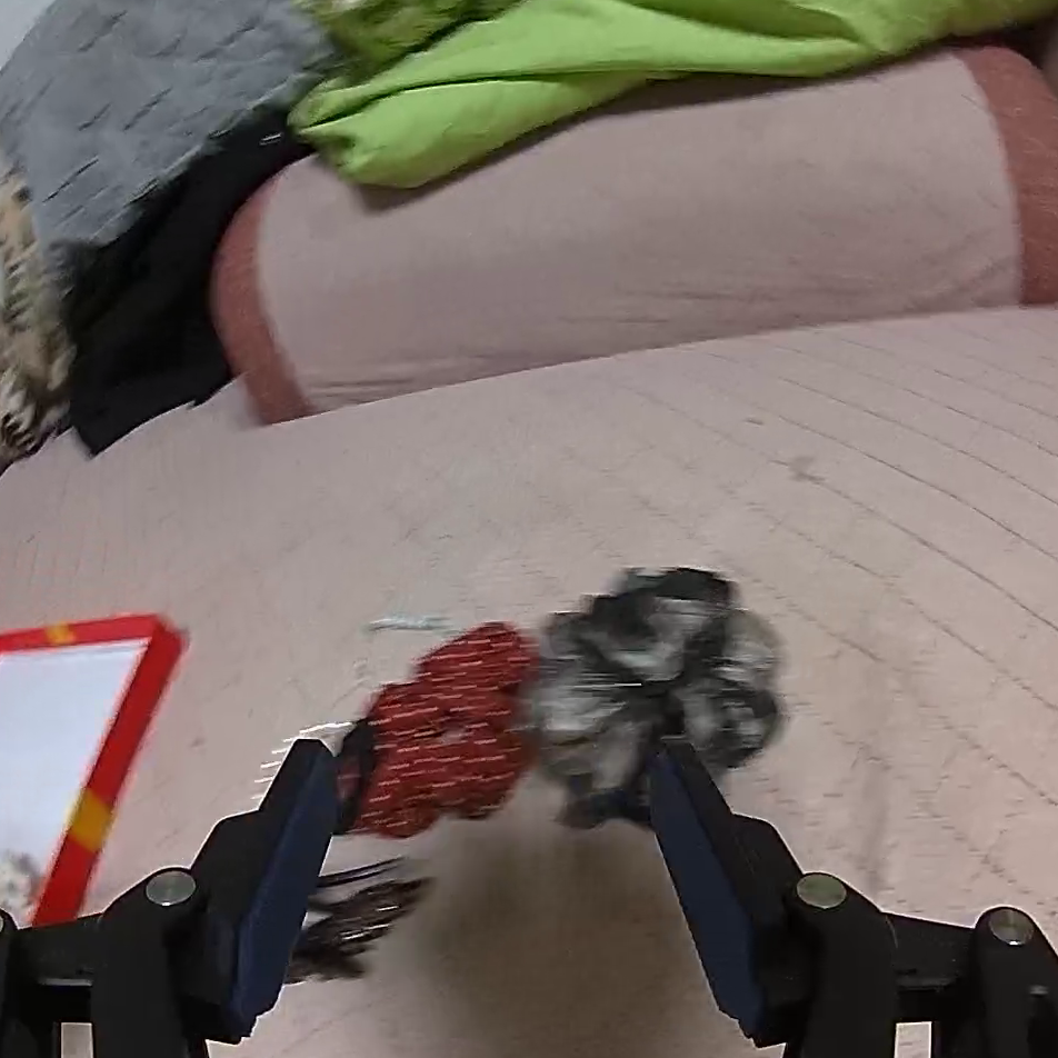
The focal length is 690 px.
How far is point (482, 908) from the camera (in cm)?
23.6
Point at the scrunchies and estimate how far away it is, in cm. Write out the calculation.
Position in the image: (447, 744)
Opposite edges: (435, 823), (441, 645)
Size in pixels = √((441 - 435)² + (823 - 645)²) = 178 px
Physical size ≈ 7.4 cm
Distance from the camera = focal length · physical size / size in pixels = 690 · 7.4 / 178 = 28.7 cm
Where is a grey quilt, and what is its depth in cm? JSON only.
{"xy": [169, 43], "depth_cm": 47.8}
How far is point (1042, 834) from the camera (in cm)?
16.8
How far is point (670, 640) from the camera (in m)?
0.21
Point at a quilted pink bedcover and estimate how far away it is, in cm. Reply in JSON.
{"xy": [892, 520], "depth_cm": 28.2}
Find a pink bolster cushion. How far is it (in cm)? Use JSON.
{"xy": [648, 245], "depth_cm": 42.7}
